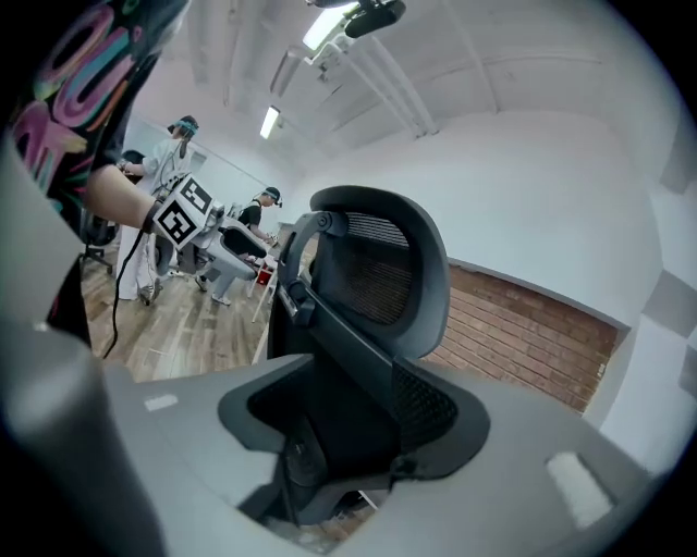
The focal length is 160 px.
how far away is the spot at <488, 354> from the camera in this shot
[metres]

About 0.678 m from the camera.

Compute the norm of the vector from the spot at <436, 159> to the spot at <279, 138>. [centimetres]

About 375.1 cm, straight-line.

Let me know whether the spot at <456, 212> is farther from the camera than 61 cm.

Yes.

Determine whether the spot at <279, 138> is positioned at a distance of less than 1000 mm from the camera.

No.

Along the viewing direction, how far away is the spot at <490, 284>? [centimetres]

Close to 78.8 cm.

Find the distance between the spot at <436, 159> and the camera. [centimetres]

Somewhere near 123.2 cm.

